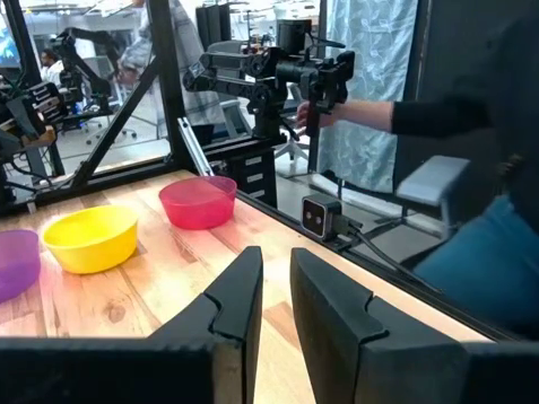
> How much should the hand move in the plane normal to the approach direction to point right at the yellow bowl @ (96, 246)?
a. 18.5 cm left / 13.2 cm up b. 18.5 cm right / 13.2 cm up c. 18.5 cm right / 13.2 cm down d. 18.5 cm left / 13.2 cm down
d. 18.5 cm left / 13.2 cm down
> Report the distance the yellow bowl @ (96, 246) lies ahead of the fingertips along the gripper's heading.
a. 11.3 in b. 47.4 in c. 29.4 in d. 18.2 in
a. 11.3 in
